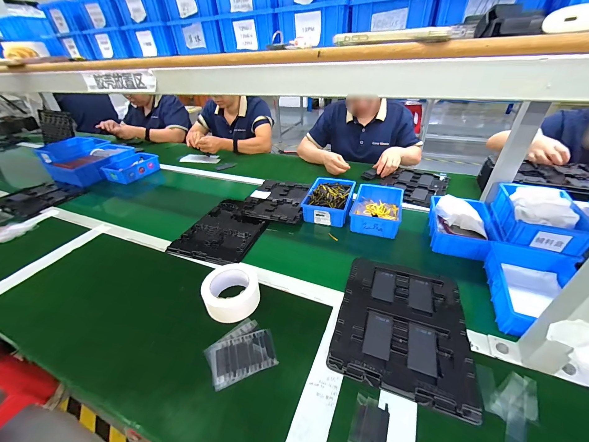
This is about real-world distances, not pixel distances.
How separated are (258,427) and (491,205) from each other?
2.487ft

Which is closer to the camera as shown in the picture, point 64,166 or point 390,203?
point 390,203

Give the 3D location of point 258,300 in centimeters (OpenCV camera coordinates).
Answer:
(-7.6, 16.6, 52.0)

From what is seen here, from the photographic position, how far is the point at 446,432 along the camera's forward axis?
0.341 metres

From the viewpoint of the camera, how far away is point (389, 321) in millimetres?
471

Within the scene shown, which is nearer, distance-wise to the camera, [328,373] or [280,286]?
[328,373]

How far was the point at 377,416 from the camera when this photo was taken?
36.0 centimetres

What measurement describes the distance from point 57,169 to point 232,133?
781 mm

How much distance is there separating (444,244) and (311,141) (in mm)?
777

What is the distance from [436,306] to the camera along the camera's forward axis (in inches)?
19.39

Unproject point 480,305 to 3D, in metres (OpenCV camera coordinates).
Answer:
(0.416, 0.189, 0.553)

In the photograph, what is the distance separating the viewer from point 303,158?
117.8 cm

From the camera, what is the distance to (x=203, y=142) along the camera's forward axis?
1197 millimetres

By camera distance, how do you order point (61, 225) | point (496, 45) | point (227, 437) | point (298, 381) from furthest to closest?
point (61, 225) → point (298, 381) → point (227, 437) → point (496, 45)

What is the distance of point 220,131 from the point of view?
4.732 ft

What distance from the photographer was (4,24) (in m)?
0.821

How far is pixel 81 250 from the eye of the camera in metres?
0.710

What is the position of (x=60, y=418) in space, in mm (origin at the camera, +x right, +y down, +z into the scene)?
(-962, 811, 1016)

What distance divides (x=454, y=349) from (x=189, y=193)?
4.433 ft

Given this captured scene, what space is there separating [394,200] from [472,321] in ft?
1.338

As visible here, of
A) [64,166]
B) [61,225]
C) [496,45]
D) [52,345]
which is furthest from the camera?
[64,166]

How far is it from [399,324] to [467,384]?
123 millimetres

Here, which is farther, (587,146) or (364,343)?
(587,146)
